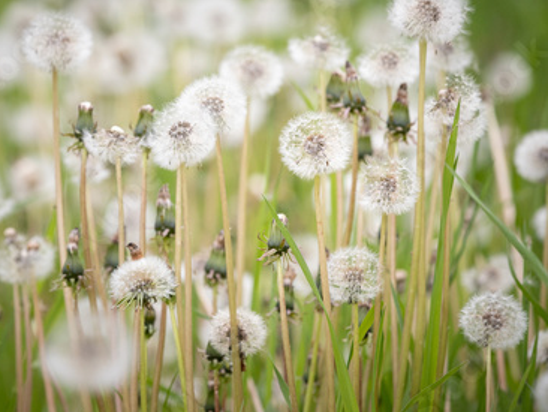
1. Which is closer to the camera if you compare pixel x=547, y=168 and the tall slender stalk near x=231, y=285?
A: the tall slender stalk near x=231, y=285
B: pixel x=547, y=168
A
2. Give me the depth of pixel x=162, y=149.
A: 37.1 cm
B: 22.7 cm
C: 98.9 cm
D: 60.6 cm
D
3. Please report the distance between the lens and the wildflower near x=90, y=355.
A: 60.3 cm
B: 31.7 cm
A
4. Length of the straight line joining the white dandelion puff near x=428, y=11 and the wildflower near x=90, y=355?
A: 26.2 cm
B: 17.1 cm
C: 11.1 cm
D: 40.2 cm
A
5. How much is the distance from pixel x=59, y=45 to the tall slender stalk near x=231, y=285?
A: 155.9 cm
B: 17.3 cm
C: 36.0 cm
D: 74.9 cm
B
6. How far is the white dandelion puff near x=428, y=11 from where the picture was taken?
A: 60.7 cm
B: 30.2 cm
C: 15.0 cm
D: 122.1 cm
A
